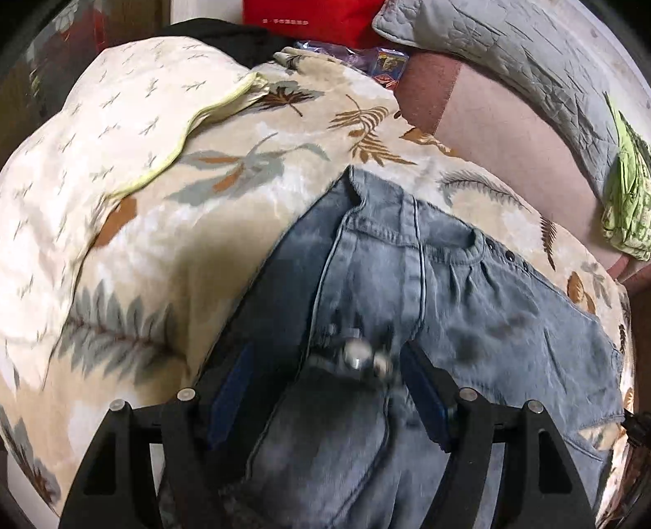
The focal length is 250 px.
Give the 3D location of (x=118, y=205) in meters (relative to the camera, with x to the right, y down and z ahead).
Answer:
(-0.200, -0.060, 0.180)

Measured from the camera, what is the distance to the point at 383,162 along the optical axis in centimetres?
28.8

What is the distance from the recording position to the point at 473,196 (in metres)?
0.294

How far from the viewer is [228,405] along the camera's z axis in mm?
73

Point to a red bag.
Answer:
(309,11)

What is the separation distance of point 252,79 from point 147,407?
32.9 centimetres

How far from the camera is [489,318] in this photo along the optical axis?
14.6 cm

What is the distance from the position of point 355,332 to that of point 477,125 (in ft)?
1.483

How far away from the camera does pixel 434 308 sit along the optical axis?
0.496 ft

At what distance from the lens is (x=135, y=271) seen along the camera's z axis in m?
0.152

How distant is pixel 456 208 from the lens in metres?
0.269

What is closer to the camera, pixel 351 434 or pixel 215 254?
pixel 351 434

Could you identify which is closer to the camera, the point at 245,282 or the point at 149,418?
the point at 149,418

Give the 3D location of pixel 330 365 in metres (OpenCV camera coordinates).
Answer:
(0.003, 0.052, 0.124)

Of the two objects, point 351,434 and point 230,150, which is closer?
point 351,434

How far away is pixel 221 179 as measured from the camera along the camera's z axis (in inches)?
8.65

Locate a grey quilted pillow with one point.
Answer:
(511, 49)

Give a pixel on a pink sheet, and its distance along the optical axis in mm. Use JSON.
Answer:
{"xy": [491, 132], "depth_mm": 349}

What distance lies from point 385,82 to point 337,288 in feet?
1.491

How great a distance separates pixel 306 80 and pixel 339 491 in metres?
0.506
